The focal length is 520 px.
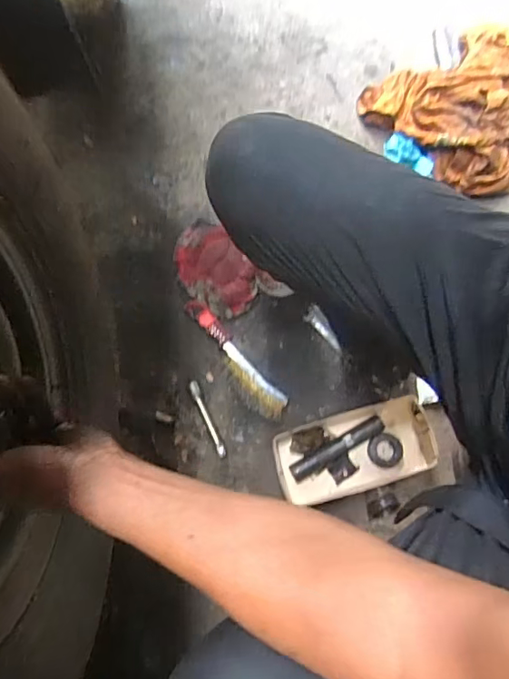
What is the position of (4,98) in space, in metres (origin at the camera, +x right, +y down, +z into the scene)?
(-0.241, -0.234, 0.509)

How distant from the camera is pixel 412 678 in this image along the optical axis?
271 mm

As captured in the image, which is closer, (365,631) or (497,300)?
(365,631)

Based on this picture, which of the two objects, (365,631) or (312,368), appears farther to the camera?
(312,368)

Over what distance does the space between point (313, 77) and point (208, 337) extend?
0.554 meters

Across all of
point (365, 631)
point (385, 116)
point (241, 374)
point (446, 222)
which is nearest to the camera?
point (365, 631)

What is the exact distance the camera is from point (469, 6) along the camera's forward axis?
3.778ft

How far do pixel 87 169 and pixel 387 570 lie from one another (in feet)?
2.889

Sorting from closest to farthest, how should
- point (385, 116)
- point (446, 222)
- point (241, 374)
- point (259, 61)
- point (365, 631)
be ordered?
point (365, 631), point (446, 222), point (241, 374), point (385, 116), point (259, 61)

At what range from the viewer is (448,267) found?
1.457 ft

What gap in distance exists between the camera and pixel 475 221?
1.483 feet

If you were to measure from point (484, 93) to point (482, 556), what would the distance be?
0.807 m

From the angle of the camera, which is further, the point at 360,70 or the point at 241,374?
the point at 360,70

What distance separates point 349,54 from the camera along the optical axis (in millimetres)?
989

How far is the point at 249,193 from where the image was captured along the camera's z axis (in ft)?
1.451

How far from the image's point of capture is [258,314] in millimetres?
864

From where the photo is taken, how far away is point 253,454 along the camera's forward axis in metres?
0.816

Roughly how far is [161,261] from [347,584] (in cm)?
71.9

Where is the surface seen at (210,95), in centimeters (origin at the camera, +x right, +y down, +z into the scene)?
(-8.3, -46.9, 100.0)

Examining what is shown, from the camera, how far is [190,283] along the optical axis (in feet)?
2.908

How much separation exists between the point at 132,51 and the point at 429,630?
1051 mm

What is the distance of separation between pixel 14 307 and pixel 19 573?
0.875 feet

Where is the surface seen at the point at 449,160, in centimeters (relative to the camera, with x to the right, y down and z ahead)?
(33.3, -30.7, 88.1)
